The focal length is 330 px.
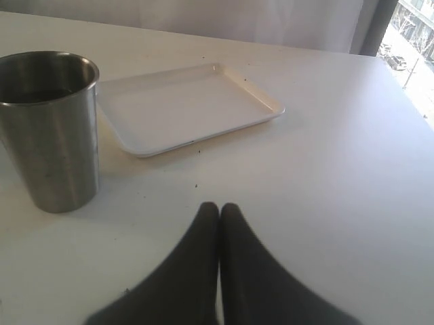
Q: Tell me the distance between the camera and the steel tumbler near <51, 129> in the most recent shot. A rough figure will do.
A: Approximately 0.24m.
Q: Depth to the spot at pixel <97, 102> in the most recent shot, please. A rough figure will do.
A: The spot at pixel <97, 102> in the most recent shot sits about 0.46m away.
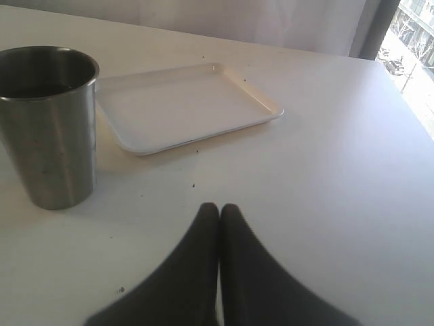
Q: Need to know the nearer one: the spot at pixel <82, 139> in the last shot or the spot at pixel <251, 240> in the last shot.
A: Pretty sure it's the spot at pixel <251, 240> in the last shot.
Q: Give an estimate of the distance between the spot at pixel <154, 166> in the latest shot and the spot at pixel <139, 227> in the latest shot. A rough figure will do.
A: Somewhere around 0.08m.
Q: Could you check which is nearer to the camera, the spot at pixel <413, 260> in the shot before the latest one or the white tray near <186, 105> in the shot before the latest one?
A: Should be the spot at pixel <413, 260> in the shot before the latest one.
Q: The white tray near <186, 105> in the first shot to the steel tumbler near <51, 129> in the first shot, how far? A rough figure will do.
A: Estimated: 0.25m.
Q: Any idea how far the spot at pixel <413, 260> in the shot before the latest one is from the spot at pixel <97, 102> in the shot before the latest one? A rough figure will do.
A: 0.41m or so.
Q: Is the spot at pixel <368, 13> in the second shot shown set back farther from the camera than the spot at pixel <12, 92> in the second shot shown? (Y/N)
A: Y
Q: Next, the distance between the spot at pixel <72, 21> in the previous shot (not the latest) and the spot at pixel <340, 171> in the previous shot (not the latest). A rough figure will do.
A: 0.63m or so.
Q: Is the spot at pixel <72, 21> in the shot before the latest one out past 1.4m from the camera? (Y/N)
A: N
